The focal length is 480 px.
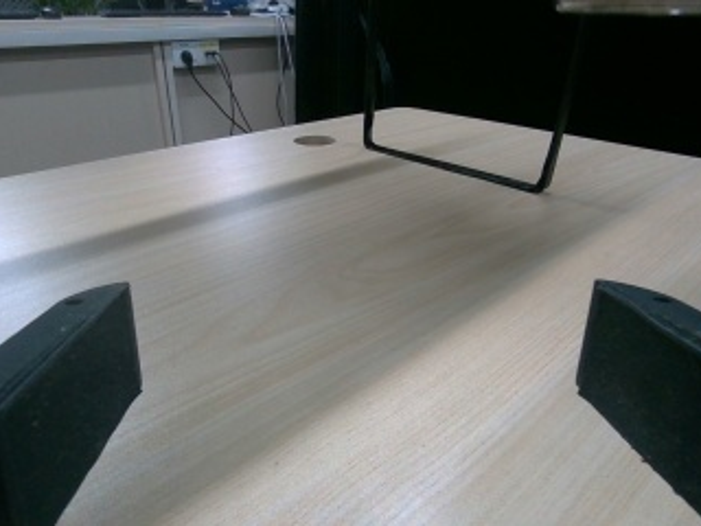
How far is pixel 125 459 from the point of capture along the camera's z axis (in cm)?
15.6

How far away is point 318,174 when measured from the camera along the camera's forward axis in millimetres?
439

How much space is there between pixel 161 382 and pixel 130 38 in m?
1.54

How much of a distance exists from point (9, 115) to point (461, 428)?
1586 mm

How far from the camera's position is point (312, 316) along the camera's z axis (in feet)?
0.77

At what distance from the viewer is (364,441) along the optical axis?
0.17 metres

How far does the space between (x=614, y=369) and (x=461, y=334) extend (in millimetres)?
147

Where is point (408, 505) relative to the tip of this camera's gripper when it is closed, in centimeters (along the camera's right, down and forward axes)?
(1.6, 6.7, 3.3)

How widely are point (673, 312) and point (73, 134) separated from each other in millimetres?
1674

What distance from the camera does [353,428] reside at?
173 millimetres

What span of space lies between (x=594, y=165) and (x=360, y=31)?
1118 mm

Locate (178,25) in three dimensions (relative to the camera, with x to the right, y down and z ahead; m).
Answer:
(-0.560, -0.774, 1.506)

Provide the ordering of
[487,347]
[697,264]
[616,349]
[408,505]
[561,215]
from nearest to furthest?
[616,349] < [408,505] < [487,347] < [697,264] < [561,215]

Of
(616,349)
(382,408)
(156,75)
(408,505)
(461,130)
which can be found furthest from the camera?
(156,75)

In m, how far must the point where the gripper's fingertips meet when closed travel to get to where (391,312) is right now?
0.13

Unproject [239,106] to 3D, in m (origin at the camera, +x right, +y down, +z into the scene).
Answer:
(-0.415, -0.585, 1.752)

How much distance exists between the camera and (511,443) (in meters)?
0.17

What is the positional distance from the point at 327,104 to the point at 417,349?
1414 mm

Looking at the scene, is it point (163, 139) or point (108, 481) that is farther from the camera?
point (163, 139)

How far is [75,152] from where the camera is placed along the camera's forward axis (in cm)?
144.1

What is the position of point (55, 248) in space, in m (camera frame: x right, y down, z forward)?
(-0.188, -0.009, 0.291)

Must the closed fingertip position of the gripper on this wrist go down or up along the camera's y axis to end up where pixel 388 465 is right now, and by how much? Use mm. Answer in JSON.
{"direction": "down", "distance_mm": 60}

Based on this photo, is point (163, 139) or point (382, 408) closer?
point (382, 408)

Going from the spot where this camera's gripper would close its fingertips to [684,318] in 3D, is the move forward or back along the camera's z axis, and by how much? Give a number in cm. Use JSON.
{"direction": "back", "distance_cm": 4.1}

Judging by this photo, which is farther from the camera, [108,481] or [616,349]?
[108,481]

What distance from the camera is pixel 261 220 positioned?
339mm

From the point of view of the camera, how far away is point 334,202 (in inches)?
14.76
